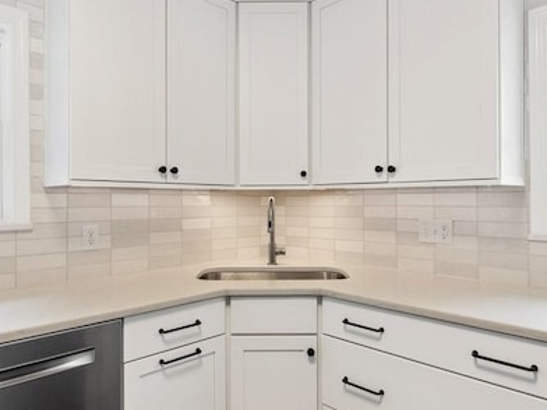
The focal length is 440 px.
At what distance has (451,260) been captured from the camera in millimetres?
2083

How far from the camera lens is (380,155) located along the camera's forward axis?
2.00m

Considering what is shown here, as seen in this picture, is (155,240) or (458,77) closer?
(458,77)

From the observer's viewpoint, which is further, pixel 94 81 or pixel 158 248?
pixel 158 248

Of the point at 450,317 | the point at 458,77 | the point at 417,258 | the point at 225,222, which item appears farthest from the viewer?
the point at 225,222

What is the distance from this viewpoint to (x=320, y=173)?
2249 mm

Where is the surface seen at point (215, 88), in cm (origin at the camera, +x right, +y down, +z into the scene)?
(-29, -58, 220)

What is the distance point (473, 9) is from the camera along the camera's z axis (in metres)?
1.71

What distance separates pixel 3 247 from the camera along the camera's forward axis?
177cm

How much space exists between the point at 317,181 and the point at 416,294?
31.6 inches

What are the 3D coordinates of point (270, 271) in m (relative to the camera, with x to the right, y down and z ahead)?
(-0.02, 0.36, 2.40)

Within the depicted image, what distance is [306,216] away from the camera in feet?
8.96

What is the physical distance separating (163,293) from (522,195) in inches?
59.8

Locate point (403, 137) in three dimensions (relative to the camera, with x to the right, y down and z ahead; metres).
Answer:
(0.56, -0.29, 1.92)

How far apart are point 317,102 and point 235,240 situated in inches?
38.9

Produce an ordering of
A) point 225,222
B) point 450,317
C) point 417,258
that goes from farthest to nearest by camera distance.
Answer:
point 225,222 → point 417,258 → point 450,317

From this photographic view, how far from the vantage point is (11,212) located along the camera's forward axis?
1.80 m

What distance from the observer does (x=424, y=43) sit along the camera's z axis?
1.85 metres

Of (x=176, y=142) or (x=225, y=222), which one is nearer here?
(x=176, y=142)

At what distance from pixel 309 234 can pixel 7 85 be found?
5.65 feet

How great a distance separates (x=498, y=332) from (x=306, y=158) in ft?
4.08

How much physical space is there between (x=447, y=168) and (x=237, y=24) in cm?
130

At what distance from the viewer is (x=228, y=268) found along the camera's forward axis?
2388mm
